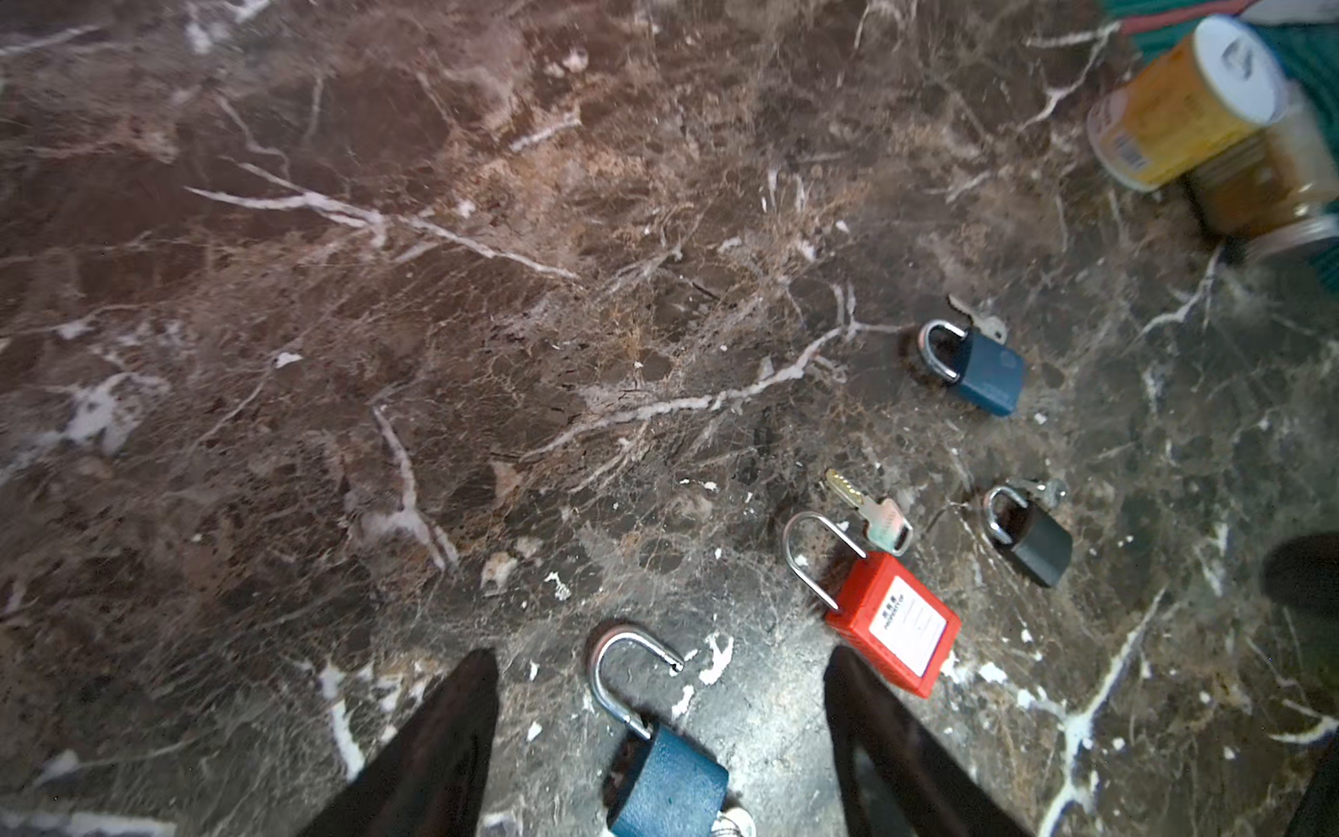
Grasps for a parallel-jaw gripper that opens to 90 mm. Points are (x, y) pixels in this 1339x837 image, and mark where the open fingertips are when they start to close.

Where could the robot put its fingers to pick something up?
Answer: [[947, 412], [968, 321]]

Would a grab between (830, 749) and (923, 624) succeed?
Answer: No

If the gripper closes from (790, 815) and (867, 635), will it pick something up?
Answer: No

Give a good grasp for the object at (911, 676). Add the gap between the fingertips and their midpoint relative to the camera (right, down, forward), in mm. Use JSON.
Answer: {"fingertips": [[818, 649], [879, 534]], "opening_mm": 60, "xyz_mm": [92, 82, 221]}

